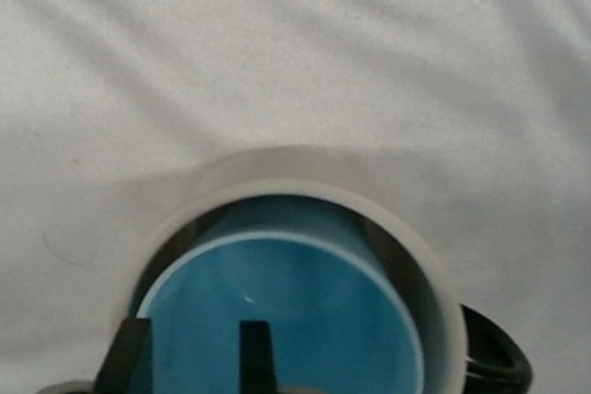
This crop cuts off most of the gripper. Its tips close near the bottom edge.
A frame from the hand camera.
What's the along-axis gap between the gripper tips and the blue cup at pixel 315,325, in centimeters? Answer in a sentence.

Counting only the direction the gripper points, the blue cup at pixel 315,325 is ahead of the jaw tips by 7.1 centimeters.

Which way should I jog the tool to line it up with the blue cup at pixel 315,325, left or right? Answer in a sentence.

Relative to the gripper, the blue cup at pixel 315,325 is on the right.

